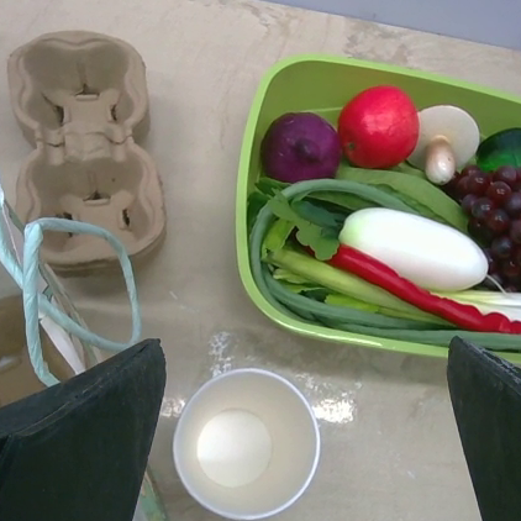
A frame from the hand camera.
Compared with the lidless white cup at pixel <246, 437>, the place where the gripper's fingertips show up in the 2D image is higher.
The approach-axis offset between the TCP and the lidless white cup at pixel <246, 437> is 8.0 cm.
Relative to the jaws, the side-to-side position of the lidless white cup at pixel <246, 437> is 5.1 cm left.
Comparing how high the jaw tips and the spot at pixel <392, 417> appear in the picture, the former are higher.
